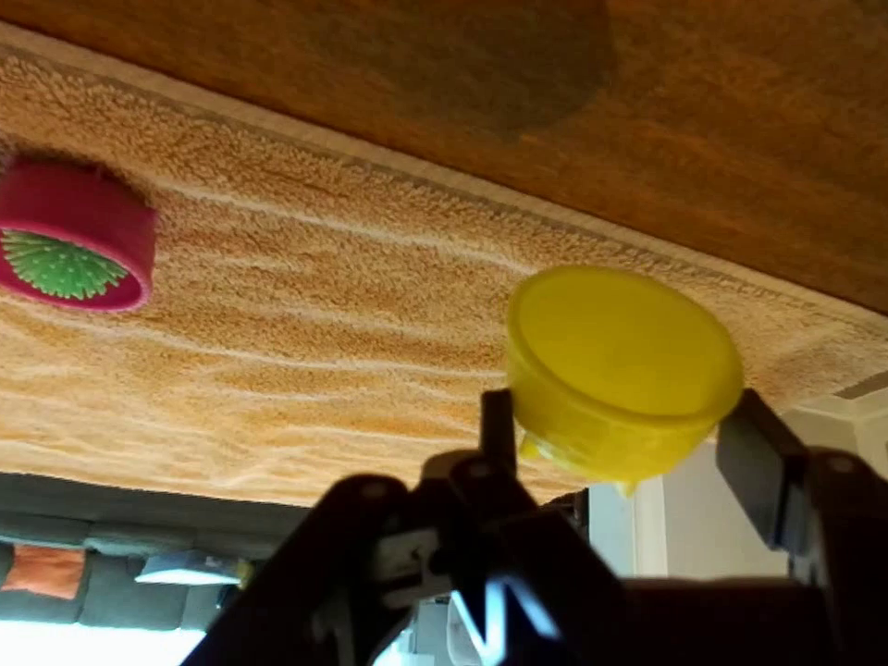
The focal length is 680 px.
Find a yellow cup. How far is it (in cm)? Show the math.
Position in the image: (626, 348)
Edges: (507, 351), (734, 406)
Apparent span = √((734 - 507)² + (406 - 351)²) = 234 px
True span ≈ 5.2 cm
Depth = focal length · true span / apparent span = 680 · 5.2 / 234 = 15.1 cm
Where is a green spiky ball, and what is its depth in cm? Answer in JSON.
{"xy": [63, 266], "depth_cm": 23.9}
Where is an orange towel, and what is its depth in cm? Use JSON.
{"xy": [316, 306], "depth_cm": 31.9}
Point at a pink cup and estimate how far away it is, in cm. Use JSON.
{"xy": [77, 199], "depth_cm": 23.0}
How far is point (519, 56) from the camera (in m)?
0.189
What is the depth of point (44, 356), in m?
0.391
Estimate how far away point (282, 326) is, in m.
0.342
